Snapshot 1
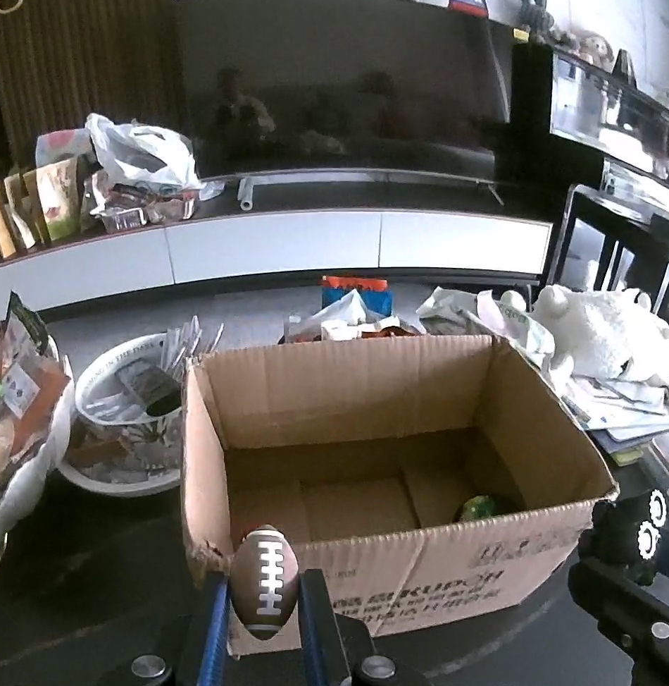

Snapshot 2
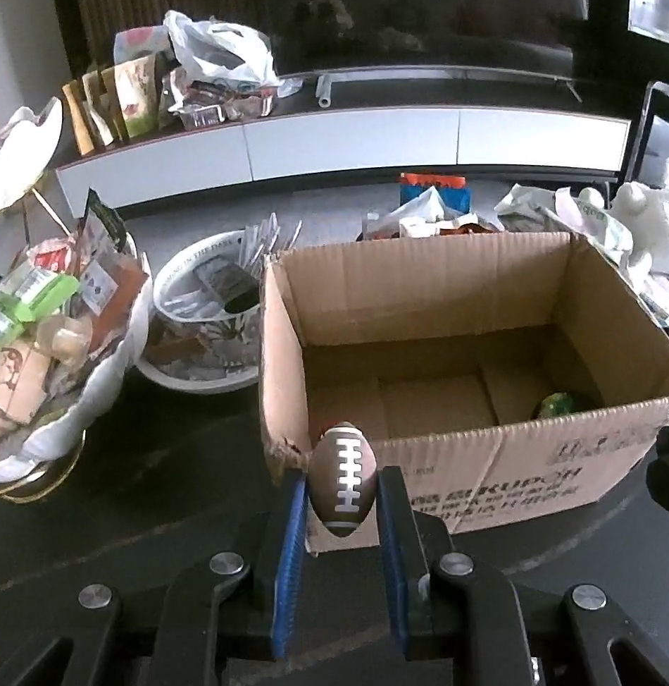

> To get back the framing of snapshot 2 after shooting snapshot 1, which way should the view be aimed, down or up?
down
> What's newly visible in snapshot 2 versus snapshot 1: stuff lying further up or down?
down
